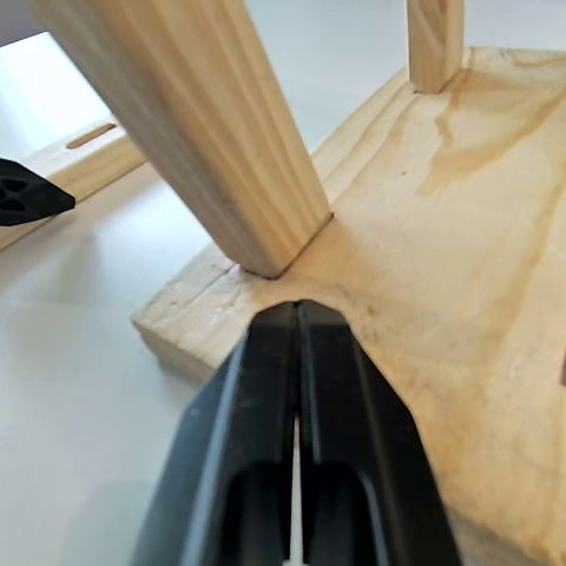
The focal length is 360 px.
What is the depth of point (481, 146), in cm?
14.6
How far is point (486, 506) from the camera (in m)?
0.070
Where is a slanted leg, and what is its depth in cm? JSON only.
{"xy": [201, 118], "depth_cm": 8.5}
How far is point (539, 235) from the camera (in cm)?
11.1
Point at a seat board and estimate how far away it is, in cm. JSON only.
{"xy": [471, 248], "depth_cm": 11.1}
